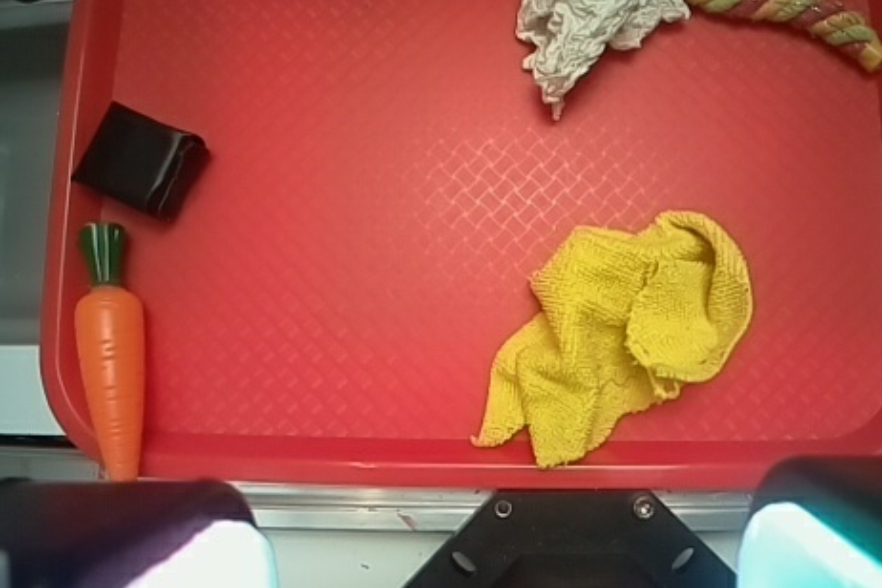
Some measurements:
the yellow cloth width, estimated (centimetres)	7.6
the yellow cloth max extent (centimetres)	12.1
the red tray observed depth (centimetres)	28.7
